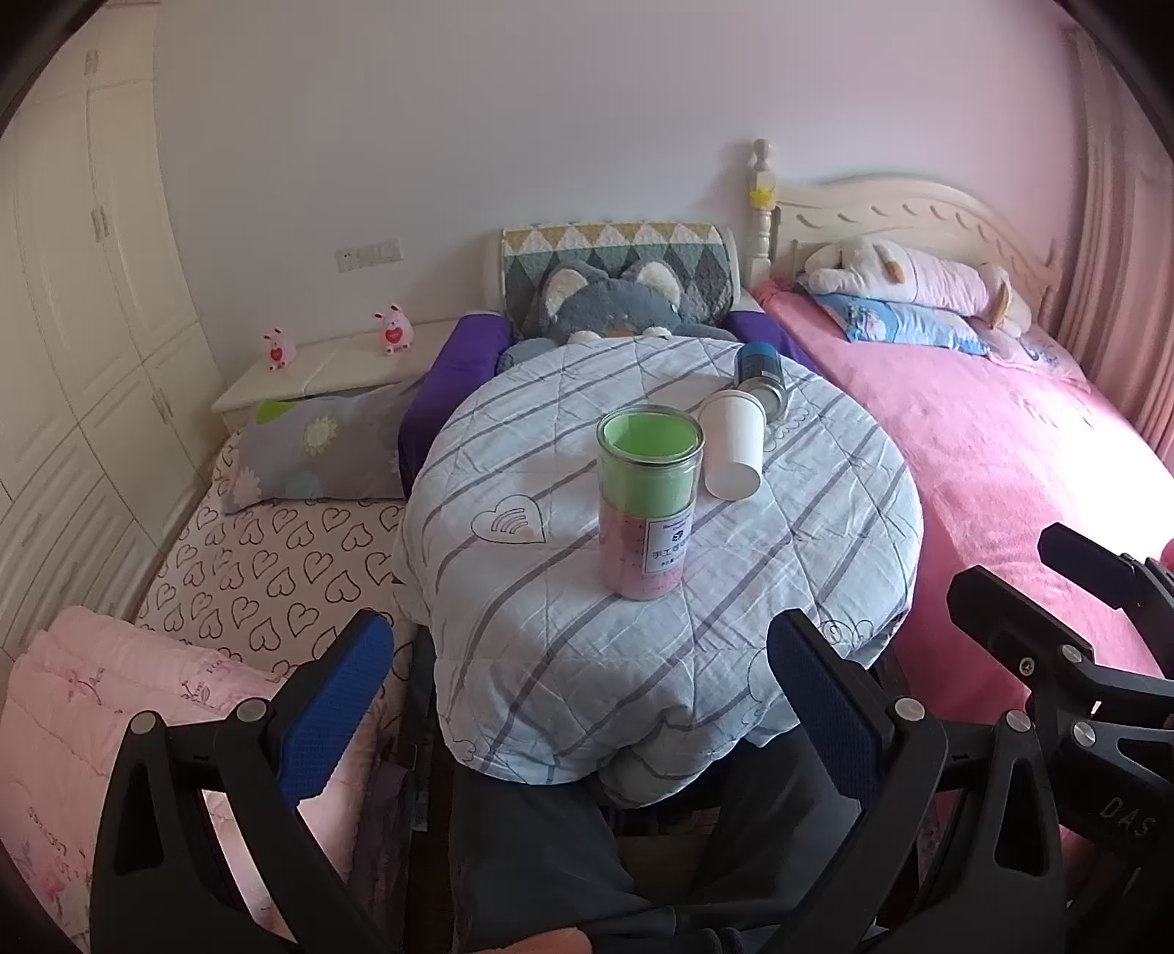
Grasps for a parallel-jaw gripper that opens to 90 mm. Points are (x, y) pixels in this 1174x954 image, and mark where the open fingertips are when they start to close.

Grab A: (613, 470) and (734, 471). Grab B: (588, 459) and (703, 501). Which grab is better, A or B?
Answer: B

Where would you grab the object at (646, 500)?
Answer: [[583, 470], [714, 477]]

